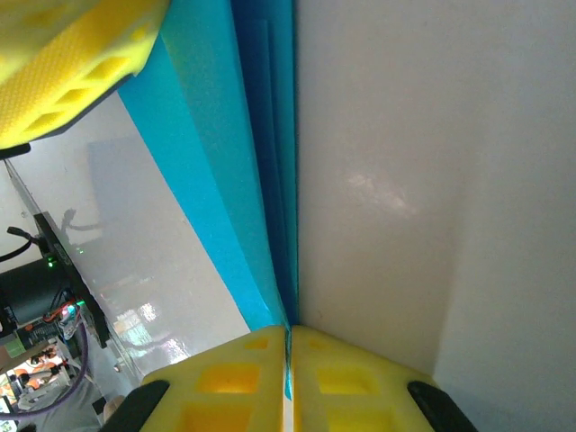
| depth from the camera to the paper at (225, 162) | 8.2 centimeters |
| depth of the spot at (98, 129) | 15.9 centimeters |
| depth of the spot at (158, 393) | 6.0 centimeters |
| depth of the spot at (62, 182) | 27.3 centimeters |
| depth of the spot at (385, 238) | 6.2 centimeters |
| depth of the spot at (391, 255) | 6.2 centimeters |
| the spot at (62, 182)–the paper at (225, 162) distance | 24.9 centimeters |
